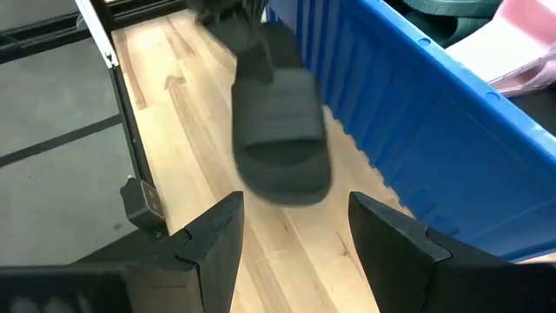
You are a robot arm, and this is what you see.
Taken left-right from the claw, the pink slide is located 30cm right.
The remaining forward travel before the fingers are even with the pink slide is 31cm.
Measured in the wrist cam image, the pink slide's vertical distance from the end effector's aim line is 5cm up.
